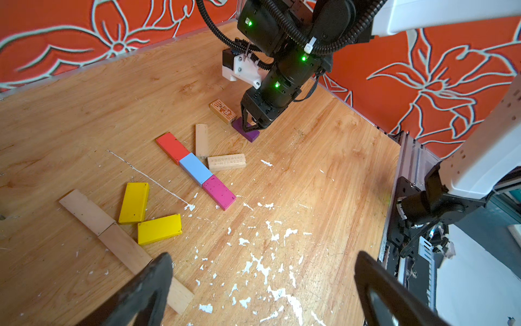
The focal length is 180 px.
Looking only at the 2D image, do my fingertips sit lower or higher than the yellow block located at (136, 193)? The fingertips are lower in the 2D image.
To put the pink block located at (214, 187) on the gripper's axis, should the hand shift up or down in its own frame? For pointing at the pink block located at (214, 187), the required vertical shift in the gripper's own frame is down.
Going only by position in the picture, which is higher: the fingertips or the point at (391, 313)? In the picture, the fingertips appear higher than the point at (391, 313).
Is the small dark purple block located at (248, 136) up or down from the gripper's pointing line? It's down.
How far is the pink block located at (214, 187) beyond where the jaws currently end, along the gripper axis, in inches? Something like 8.3 in.
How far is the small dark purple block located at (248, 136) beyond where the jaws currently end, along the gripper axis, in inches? Something like 13.1 in.
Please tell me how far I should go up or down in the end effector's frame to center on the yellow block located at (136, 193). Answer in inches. The gripper should go 3.6 in down.
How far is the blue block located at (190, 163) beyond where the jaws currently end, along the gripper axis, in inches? Something like 9.3 in.
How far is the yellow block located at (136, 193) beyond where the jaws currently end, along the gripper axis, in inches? Something like 6.8 in.
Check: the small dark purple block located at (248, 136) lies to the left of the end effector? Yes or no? yes
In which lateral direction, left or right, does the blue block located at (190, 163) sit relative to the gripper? From what I can see, left.
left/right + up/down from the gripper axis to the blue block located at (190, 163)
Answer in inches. The gripper should go 5.3 in left and 3.0 in down.
